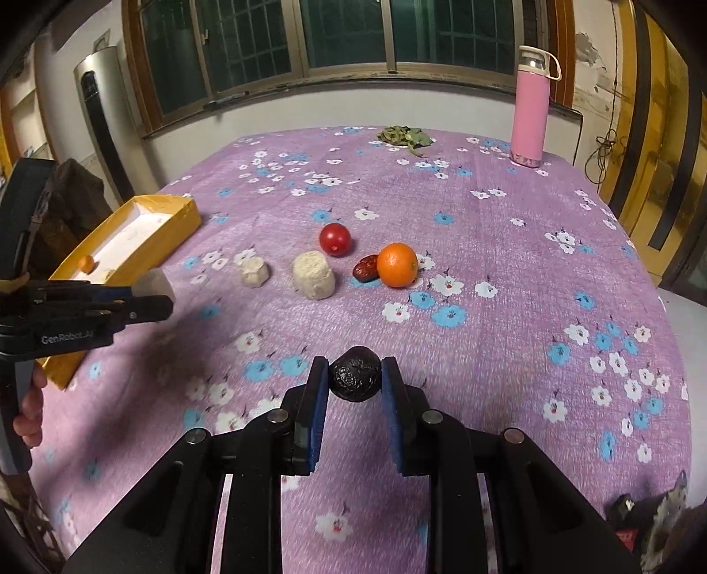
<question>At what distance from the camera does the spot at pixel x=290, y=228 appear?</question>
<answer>29.1 cm</answer>
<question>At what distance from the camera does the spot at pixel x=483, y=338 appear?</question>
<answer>17.8 cm</answer>
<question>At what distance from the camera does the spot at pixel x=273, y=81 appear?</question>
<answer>111.8 cm</answer>
